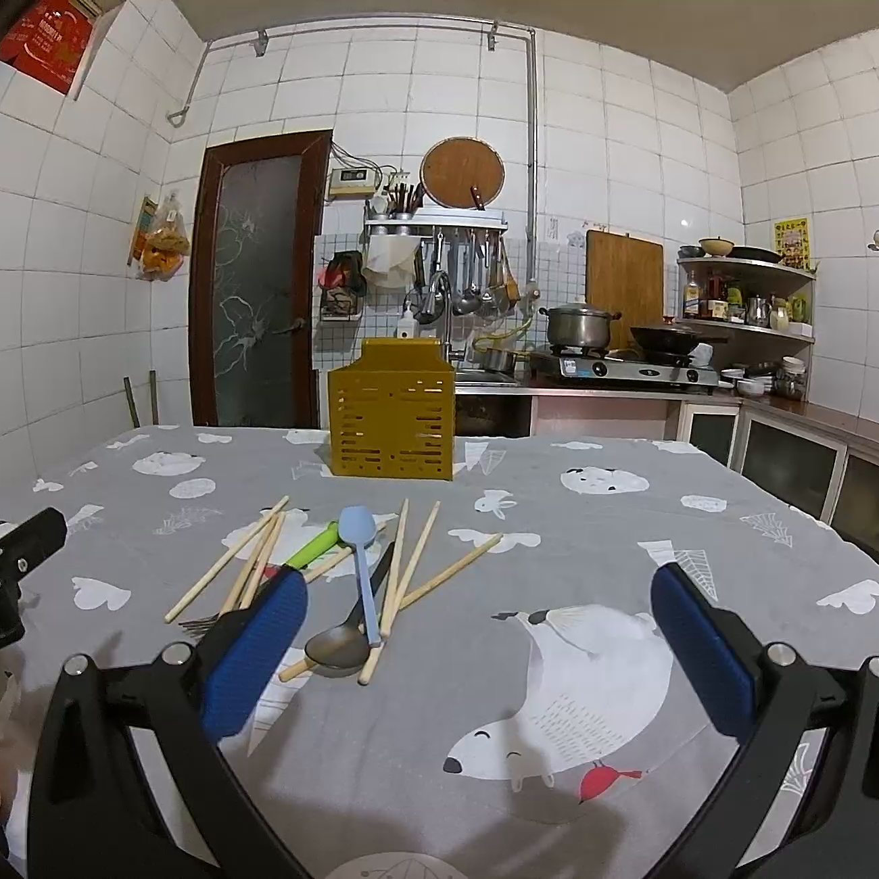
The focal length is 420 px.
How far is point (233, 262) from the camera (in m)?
1.52
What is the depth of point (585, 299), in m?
1.81
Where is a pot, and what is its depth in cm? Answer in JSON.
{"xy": [578, 324], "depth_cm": 144.9}
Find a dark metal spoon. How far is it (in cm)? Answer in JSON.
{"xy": [341, 648], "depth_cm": 20.4}
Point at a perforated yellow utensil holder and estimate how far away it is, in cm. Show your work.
Location: (391, 404)
Edges: (329, 407), (454, 409)
Size in the image = sqrt((454 - 329)^2 + (409 - 407)^2) = 125 px
Actual size ≈ 15.1 cm
Depth = focal length * actual size / size in the image = 420 * 15.1 / 125 = 50.7 cm
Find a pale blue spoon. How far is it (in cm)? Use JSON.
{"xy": [357, 523], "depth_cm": 34.3}
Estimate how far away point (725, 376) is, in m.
1.85
